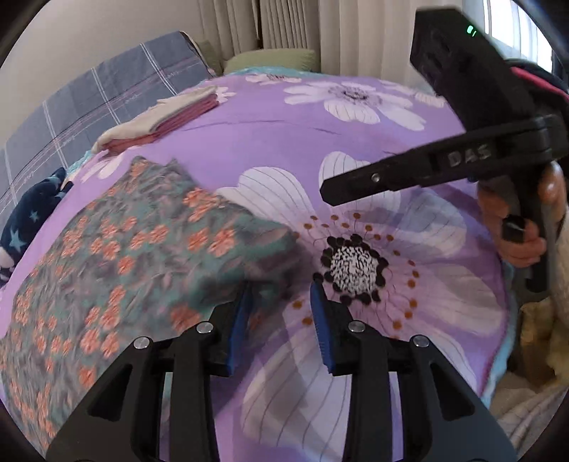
<question>How long would a straight line from the green pillow near x=270, y=59 to the spot at x=343, y=367 be (cm)? A rough figure will do.</question>
<answer>115 cm</answer>
<question>How far away from the viewer does the purple flowered bedspread near x=285, y=117 sit (cm)? A rough figure will do.</question>
<answer>26 cm</answer>
<question>whats closer to the camera the green pillow near x=270, y=59 or the spot at x=113, y=321</question>
<answer>The spot at x=113, y=321</answer>
<question>What is the depth value of the spot at x=214, y=171 (cm)? A rough figure will do.</question>
<answer>21 cm</answer>
<question>What depth does the camera see the spot at x=195, y=224 at (cm)? A rough figure will do.</question>
<answer>15 cm</answer>
<question>How do the spot at x=122, y=345 and the spot at x=343, y=367 compare, which is closer to the camera?</question>
<answer>The spot at x=343, y=367</answer>
<question>Along the viewing direction, how far away is the spot at x=155, y=258 (cm)? A rough figure will do.</question>
<answer>14 cm</answer>
<question>depth from camera for the spot at x=130, y=129
[cm] A rough figure will do.</question>
<answer>30 cm</answer>
